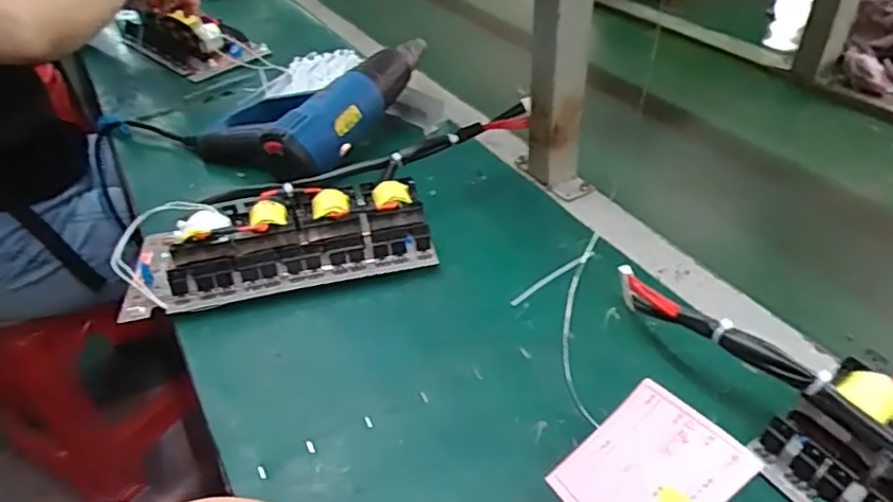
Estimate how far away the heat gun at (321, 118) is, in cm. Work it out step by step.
Edge pixels: (186, 145), (427, 45)
Physical size ≈ 32.7 cm
Size in pixels = √((427 − 186)² + (145 − 45)²) = 261 px
Focal length ≈ 620 px
Distance from the camera = focal length × physical size ÷ size in pixels = 620 × 32.7 ÷ 261 = 77.7 cm
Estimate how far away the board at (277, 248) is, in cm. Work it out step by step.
Edge pixels: (134, 269), (424, 213)
Physical size ≈ 28.6 cm
Size in pixels = √((424 − 134)² + (269 − 213)²) = 295 px
Distance from the camera = focal length × physical size ÷ size in pixels = 620 × 28.6 ÷ 295 = 60.1 cm
